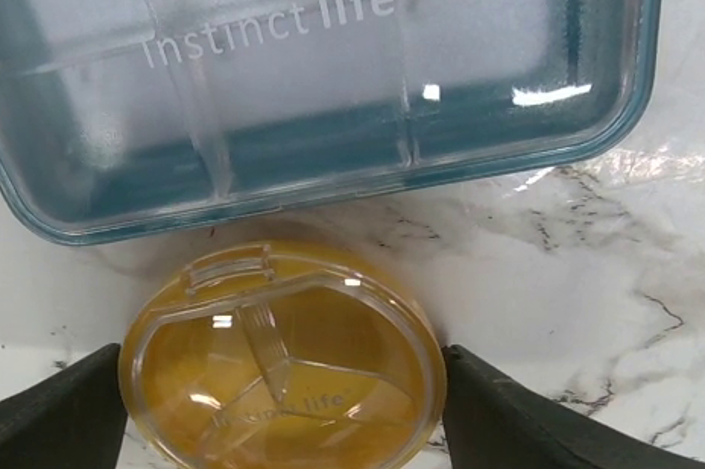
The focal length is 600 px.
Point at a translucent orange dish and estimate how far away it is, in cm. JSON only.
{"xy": [283, 366], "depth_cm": 13.5}
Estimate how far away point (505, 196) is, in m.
0.13
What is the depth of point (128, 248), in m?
0.14
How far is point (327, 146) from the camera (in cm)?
11.3
